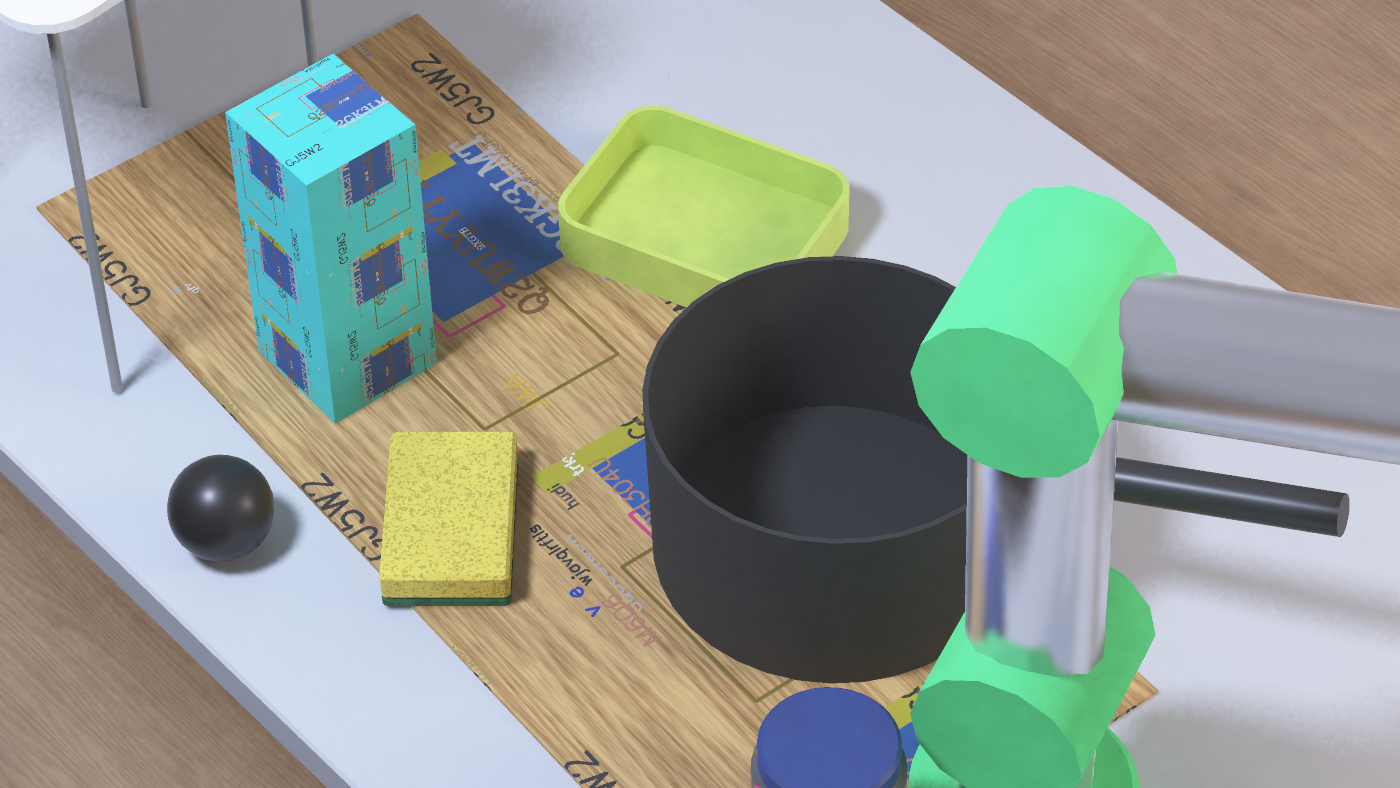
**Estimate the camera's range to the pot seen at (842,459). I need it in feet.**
Roughly 6.8 ft

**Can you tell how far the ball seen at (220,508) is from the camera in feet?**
Roughly 6.6 ft

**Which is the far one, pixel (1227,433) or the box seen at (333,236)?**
The box seen at (333,236)

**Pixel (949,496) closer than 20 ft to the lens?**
Yep

